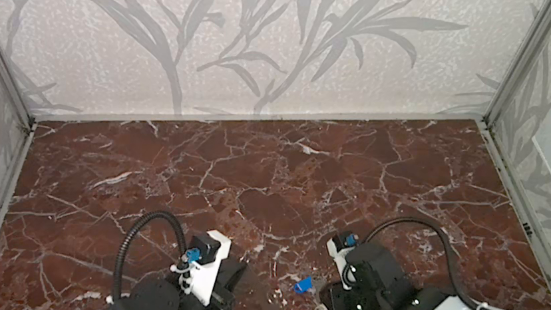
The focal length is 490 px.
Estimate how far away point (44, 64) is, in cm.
114.9
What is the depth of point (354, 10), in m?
1.058
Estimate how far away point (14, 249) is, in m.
1.004
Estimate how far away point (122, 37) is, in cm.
109.3
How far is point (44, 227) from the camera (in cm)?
104.2
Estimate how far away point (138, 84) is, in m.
1.208
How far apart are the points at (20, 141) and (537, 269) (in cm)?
121.6
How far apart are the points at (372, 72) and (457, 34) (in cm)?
20.1
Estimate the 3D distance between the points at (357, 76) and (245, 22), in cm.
31.4
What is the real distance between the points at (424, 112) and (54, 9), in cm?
93.3
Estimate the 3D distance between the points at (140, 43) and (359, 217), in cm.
62.5
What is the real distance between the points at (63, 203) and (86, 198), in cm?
5.0
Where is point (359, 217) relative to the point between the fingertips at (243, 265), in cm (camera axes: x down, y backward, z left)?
-3.3, -32.5, -25.4
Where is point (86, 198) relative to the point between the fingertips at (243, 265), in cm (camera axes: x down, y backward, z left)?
-7.2, -35.7, 34.5
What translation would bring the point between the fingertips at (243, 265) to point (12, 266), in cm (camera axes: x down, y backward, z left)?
5.5, -24.4, 45.8
